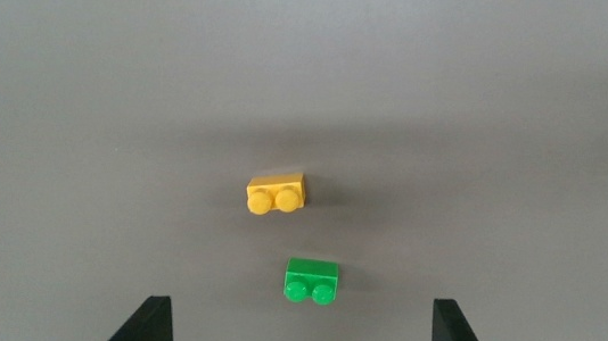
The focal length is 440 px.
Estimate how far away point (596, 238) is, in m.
0.557
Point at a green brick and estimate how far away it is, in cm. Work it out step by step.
Location: (312, 279)
Edge pixels: (285, 279), (337, 283)
Size in pixels = sqrt((337 - 285)^2 + (283 - 279)^2) = 52 px
Physical size ≈ 6.2 cm
Distance = focal length * physical size / size in pixels = 440 * 6.2 / 52 = 52.5 cm
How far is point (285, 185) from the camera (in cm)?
50.4
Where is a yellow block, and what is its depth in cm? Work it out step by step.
Location: (281, 192)
Edge pixels: (247, 196), (304, 191)
Size in pixels = sqrt((304 - 247)^2 + (196 - 191)^2) = 57 px
Physical size ≈ 6.3 cm
Distance = focal length * physical size / size in pixels = 440 * 6.3 / 57 = 48.6 cm
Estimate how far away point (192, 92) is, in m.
0.512
